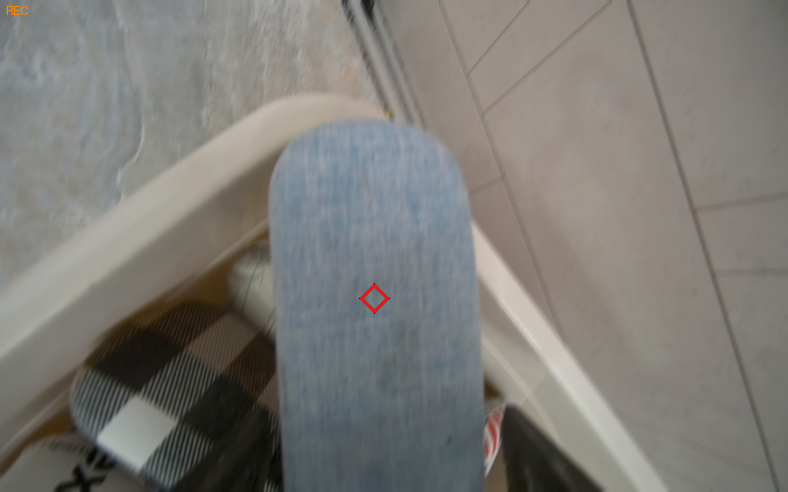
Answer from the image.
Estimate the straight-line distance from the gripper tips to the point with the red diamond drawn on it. approx. 50 millimeters
